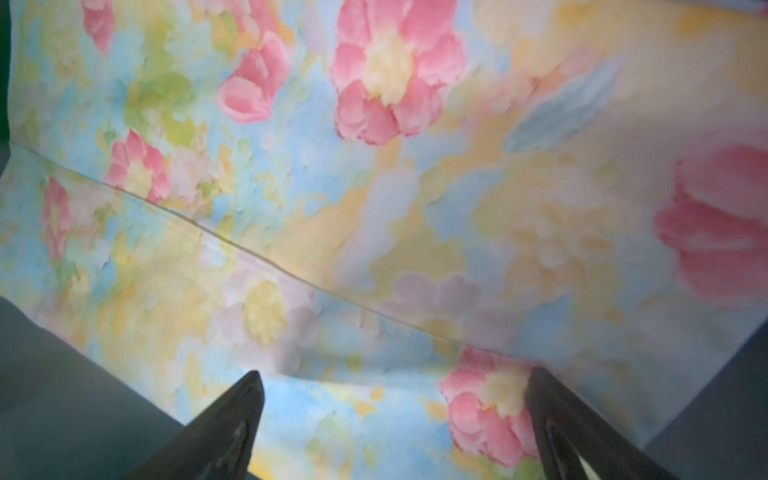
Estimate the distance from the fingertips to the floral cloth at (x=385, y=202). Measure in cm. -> 6.4 cm
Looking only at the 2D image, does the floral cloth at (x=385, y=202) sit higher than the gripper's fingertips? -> yes
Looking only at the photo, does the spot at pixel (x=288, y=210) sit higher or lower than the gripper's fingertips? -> higher
